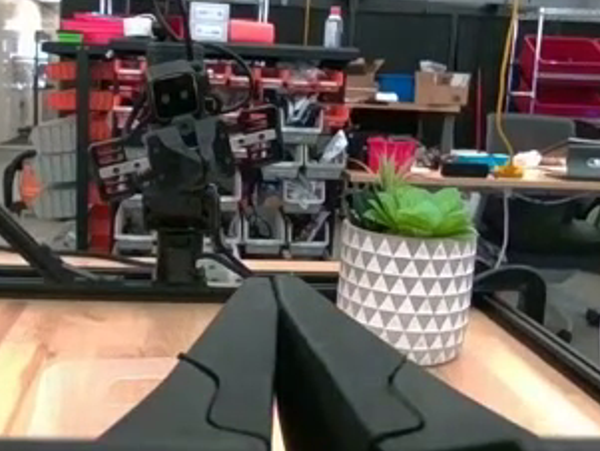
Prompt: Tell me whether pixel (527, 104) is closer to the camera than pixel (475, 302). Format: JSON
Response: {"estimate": false}

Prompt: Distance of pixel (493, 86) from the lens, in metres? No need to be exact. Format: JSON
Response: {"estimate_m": 4.3}

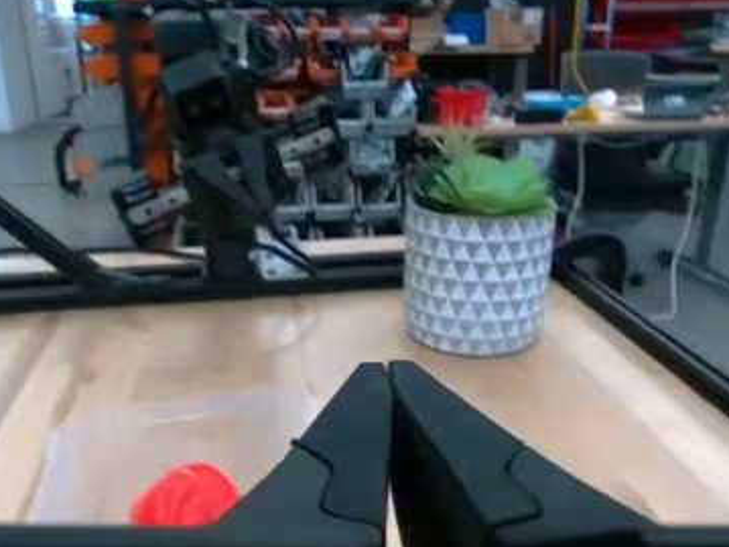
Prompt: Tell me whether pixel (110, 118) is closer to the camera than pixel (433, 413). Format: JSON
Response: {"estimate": false}

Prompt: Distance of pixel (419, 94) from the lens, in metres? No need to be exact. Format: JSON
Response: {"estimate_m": 2.5}

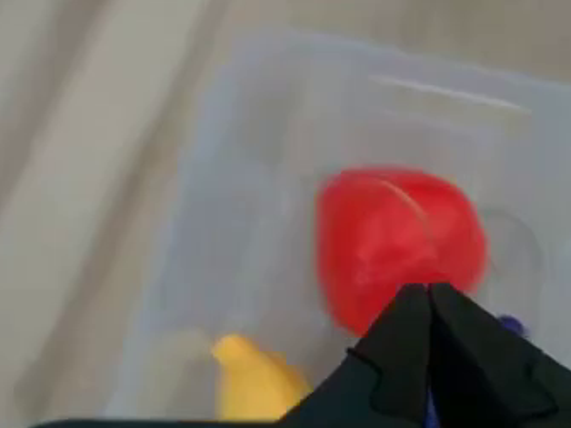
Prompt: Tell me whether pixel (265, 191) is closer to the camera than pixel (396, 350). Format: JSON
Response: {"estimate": false}

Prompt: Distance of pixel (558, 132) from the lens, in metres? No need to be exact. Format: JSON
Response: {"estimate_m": 0.2}

